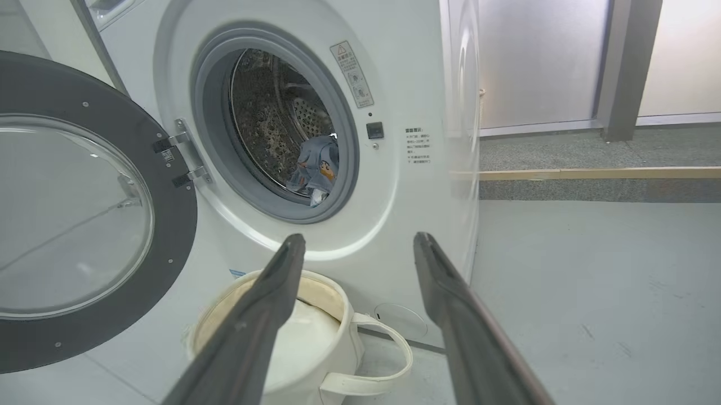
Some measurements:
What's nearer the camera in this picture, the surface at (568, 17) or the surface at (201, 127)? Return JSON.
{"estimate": "surface at (201, 127)"}

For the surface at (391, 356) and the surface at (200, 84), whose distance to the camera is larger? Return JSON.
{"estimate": "surface at (391, 356)"}

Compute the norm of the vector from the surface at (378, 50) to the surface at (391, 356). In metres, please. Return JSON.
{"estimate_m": 0.600}

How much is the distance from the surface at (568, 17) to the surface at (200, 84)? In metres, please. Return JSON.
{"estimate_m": 1.215}

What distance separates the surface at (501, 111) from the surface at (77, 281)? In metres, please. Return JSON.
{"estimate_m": 1.428}

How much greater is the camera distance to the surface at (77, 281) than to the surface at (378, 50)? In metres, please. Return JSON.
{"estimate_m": 0.115}

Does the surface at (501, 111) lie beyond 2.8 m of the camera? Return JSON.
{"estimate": false}

